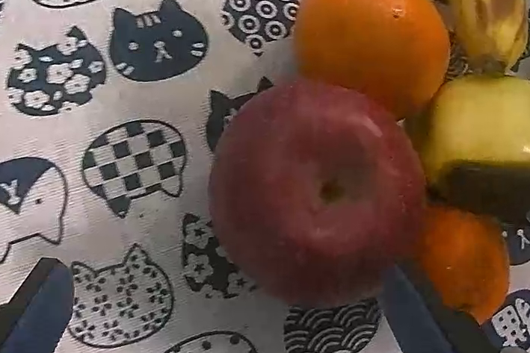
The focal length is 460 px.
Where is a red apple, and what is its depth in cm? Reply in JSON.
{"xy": [318, 200], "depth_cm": 12.3}
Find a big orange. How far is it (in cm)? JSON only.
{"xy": [371, 34], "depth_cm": 14.8}
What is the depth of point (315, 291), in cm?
12.5
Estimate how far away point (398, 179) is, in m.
0.13
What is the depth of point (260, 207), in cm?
12.5
